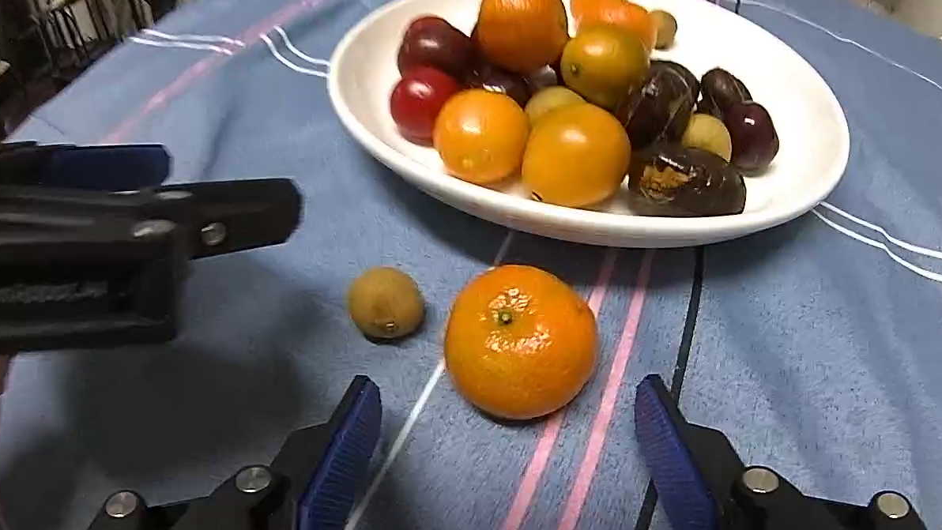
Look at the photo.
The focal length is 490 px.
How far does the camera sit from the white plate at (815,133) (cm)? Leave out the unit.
19.3
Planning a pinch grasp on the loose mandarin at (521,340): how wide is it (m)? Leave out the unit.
0.042
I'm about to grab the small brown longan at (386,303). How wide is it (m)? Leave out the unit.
0.023
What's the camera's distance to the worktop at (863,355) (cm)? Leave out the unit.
14.2
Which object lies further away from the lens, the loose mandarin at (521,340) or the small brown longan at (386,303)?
small brown longan
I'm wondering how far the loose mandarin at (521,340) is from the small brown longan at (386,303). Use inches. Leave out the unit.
1.8
